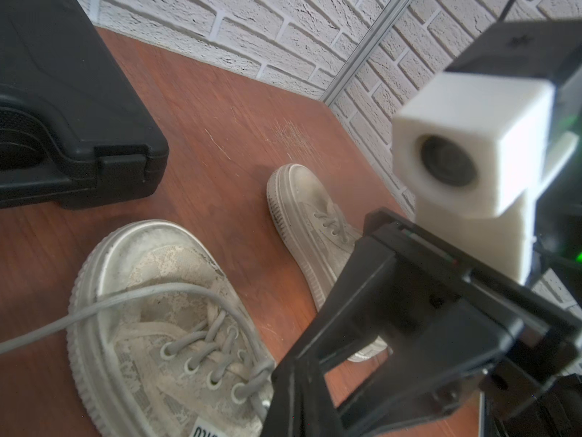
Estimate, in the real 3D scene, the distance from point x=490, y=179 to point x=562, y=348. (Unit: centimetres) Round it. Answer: 8
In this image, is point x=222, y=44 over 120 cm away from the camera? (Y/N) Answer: N
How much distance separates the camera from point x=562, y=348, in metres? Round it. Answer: 0.09
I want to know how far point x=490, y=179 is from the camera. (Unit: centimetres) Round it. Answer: 7
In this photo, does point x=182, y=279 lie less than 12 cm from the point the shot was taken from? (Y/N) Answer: N
